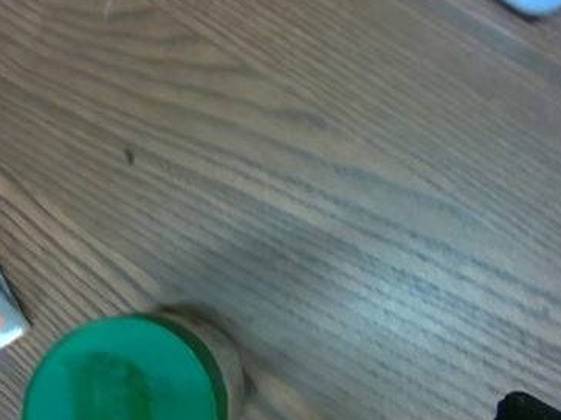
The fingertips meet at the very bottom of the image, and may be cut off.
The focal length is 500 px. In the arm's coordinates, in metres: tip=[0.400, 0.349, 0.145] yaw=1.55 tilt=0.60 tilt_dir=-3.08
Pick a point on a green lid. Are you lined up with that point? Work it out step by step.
Green lid: at (123, 414)
Spot straight below the gripper: (272, 356)
Offset right in the picture ~ -0.046 m
Offset up in the picture ~ -0.013 m
Picture right, in the arm's axes = (cos(yaw), sin(yaw)) = (cos(1.55), sin(1.55)) = (0.021, 1.000)
Picture up, in the arm's axes = (-sin(yaw), cos(yaw)) = (-1.000, 0.021)
Move = offset right * picture right + offset up * picture up = -0.046 * (0.021, 1.000) + (-0.013) * (-1.000, 0.021) = (0.012, -0.046) m
Goal = tip + move = (0.400, 0.349) + (0.012, -0.046) = (0.412, 0.303) m
Length of the move = sqrt(0.012**2 + (-0.046)**2) = 0.048 m
Lined up (within 0.02 m)? 0.048 >= 0.02, so no
